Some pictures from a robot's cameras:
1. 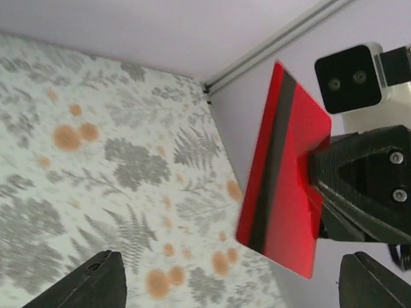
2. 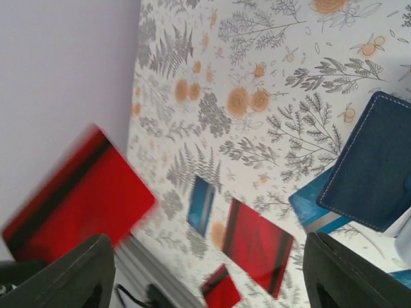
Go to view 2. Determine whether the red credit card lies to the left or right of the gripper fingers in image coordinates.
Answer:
left
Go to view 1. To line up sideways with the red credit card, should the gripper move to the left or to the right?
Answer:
right
